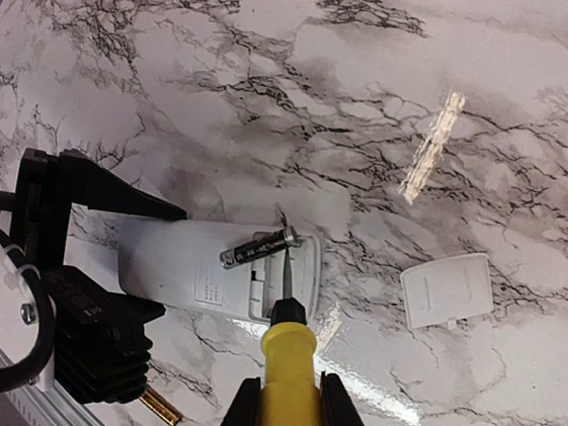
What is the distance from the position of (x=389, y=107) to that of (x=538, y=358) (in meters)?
0.17

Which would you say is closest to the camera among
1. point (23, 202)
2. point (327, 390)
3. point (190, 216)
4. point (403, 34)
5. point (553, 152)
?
point (327, 390)

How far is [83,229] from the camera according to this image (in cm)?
24.7

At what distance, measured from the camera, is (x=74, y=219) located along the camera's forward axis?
25.1 cm

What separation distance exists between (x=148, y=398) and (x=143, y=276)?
0.10 meters

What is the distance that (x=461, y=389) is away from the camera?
0.544 ft

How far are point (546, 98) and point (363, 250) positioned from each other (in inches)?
5.45

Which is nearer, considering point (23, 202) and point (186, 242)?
point (23, 202)

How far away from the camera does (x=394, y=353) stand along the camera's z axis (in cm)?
17.8

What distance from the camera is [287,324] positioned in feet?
0.36

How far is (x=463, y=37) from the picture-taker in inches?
6.49

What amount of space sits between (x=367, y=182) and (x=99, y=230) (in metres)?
0.20

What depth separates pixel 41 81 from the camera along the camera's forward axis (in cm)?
27.1

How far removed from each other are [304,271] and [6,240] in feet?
0.49

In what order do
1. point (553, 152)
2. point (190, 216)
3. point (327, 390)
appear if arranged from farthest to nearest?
point (190, 216) → point (553, 152) → point (327, 390)

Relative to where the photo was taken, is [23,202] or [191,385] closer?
[23,202]

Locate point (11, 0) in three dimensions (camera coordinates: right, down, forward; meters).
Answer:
(-0.370, -0.291, 0.312)

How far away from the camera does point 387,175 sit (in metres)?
0.18

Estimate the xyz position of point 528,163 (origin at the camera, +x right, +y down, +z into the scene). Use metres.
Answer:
(0.132, -0.027, 0.156)

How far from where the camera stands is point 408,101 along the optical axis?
176mm

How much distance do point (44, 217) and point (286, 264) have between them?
12.4 cm

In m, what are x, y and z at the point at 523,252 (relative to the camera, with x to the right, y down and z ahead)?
(0.129, 0.021, 0.157)
